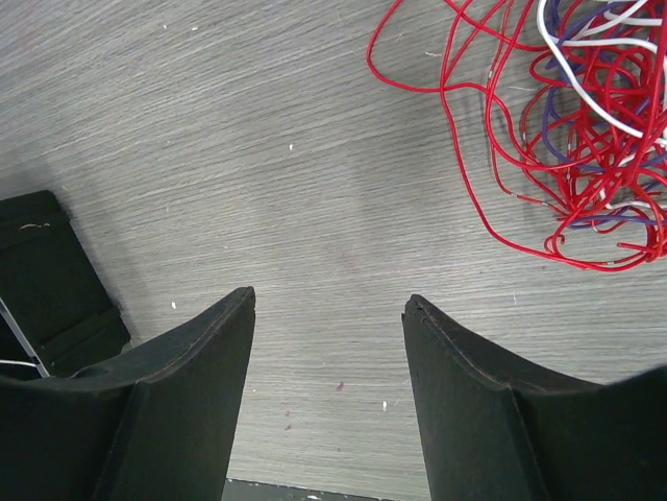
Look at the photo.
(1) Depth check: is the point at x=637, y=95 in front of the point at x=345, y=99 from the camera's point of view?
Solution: yes
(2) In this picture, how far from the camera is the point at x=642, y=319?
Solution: 0.218 metres
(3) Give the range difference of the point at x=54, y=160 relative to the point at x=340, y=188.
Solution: 0.071 metres
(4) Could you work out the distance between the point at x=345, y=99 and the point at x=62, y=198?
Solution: 0.257 metres
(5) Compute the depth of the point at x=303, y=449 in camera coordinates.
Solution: 0.344 metres
